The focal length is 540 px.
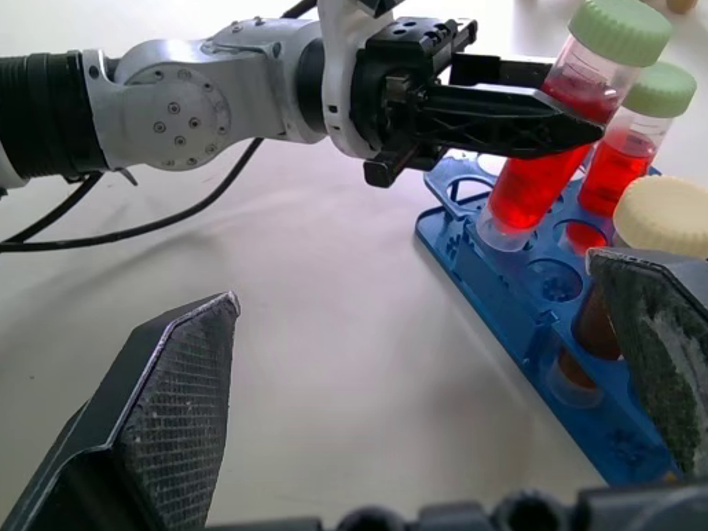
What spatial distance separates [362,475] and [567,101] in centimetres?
17.5

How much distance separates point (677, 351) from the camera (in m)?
0.07

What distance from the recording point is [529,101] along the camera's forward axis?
8.17 inches

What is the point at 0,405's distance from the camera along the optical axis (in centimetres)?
24.8

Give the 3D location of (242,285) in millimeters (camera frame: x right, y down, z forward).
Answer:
(-61, 11, 302)

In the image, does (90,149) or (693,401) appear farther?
(90,149)

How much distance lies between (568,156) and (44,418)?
10.09 inches

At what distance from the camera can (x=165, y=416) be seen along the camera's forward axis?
7.1 cm

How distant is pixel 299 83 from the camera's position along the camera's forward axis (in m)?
0.24

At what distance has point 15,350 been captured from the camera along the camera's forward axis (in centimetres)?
26.4

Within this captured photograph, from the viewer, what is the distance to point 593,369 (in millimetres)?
219

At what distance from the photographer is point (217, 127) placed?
0.844 feet

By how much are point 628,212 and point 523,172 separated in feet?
0.21

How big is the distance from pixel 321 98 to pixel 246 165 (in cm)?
14.1

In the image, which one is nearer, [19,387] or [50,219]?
[19,387]

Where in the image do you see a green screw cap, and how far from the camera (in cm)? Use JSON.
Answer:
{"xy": [622, 29], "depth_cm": 18.5}

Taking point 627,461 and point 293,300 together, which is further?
point 293,300

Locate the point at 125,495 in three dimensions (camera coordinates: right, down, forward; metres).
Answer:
(-0.026, 0.027, 0.063)
